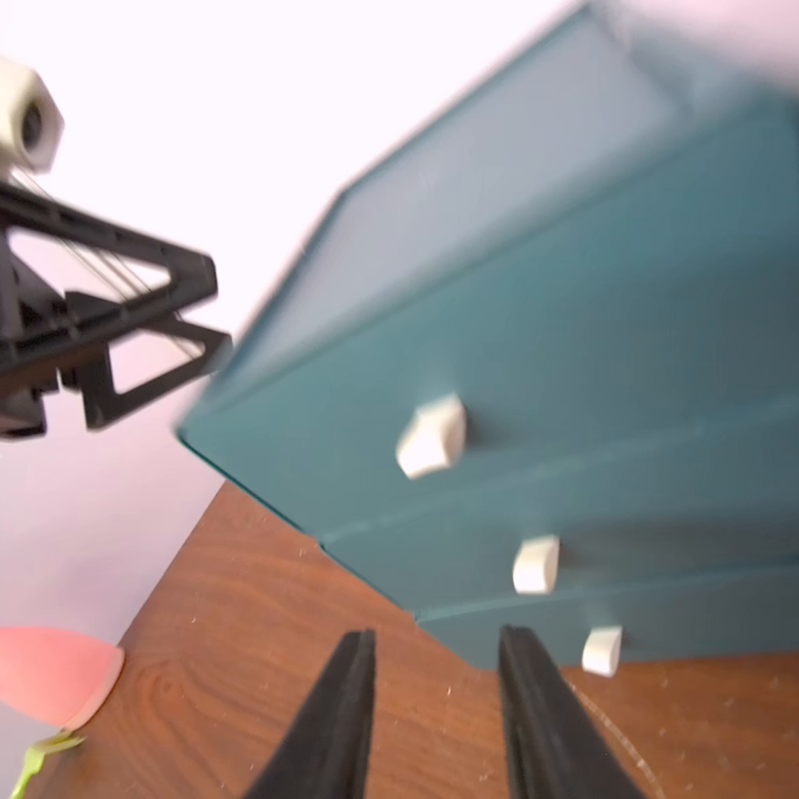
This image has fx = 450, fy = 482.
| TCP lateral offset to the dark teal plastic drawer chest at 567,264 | right: 3.5 cm |
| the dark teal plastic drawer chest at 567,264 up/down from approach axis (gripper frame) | up: 6.8 cm |
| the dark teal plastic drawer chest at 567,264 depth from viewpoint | 10.1 cm |
